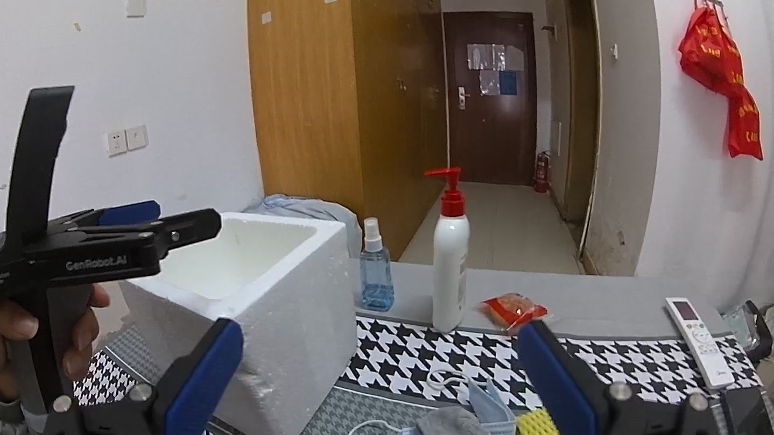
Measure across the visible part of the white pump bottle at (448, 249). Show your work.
Physical size ~ 4.0 cm
Edges: (433, 250), (468, 248)
Apparent size = sqrt((468 - 433)**2 + (250 - 248)**2) = 35 px
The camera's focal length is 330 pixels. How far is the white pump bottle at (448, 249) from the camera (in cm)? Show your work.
Distance = focal length * physical size / apparent size = 330 * 4.0 / 35 = 37.7 cm
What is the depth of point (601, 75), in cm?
146.7
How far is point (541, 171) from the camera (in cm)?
329.9
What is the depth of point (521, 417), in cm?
24.4
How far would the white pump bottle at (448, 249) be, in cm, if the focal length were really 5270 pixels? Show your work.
Distance = focal length * physical size / apparent size = 5270 * 4.0 / 35 = 602.3 cm
